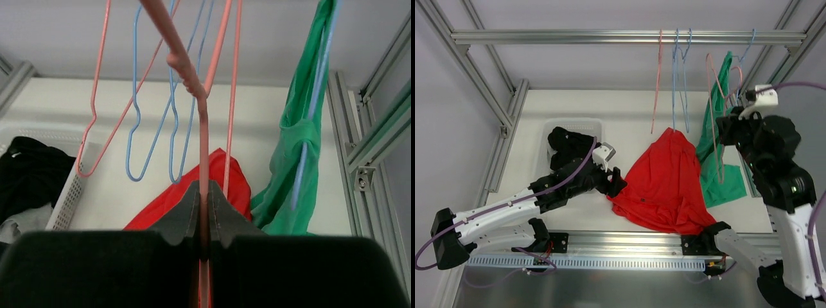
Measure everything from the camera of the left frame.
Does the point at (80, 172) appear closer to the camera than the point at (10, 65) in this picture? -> yes
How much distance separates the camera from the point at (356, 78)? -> The depth is 710 mm.
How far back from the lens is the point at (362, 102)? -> Somewhere near 717 mm.
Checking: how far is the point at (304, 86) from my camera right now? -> Around 427 mm.
